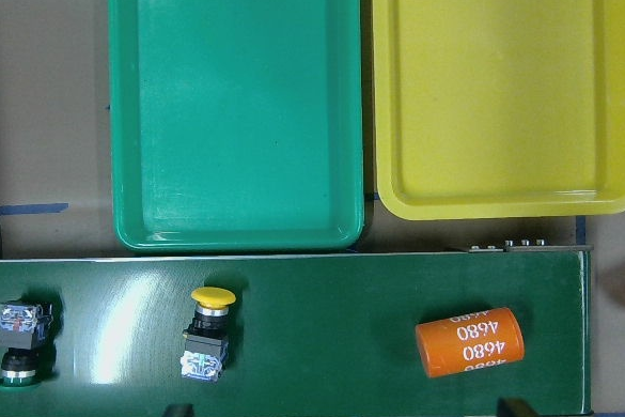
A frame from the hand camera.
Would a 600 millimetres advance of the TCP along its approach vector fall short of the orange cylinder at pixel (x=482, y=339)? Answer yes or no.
No
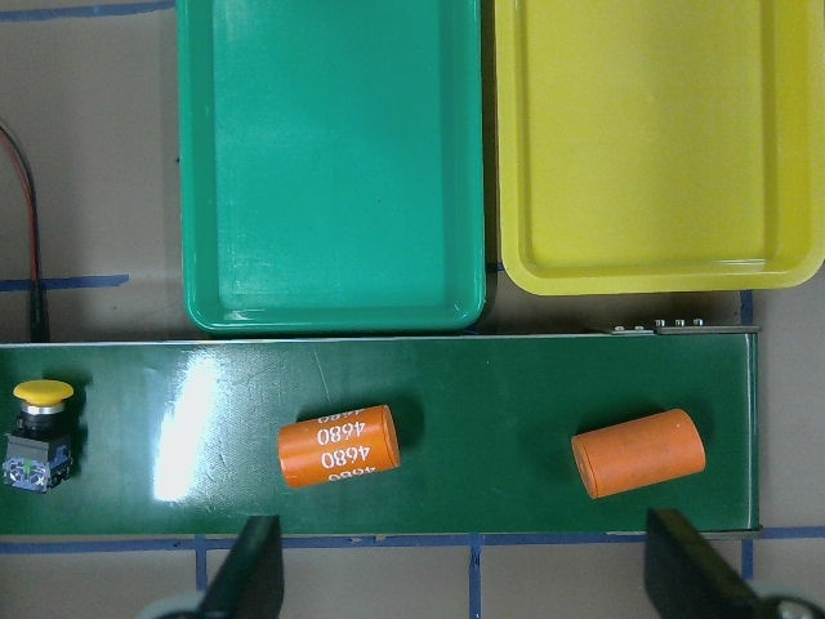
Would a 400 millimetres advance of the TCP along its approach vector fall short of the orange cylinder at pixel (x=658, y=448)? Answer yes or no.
No
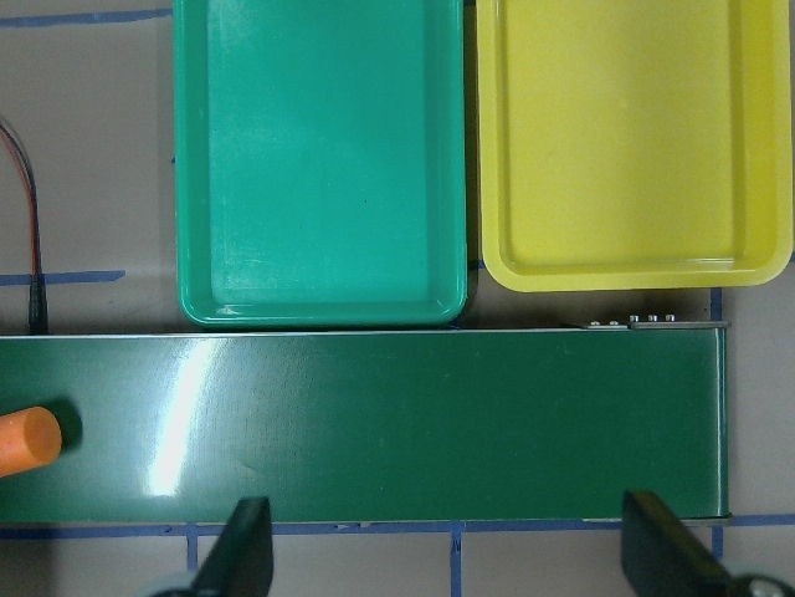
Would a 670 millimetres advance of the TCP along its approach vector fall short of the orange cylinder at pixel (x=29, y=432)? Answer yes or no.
No
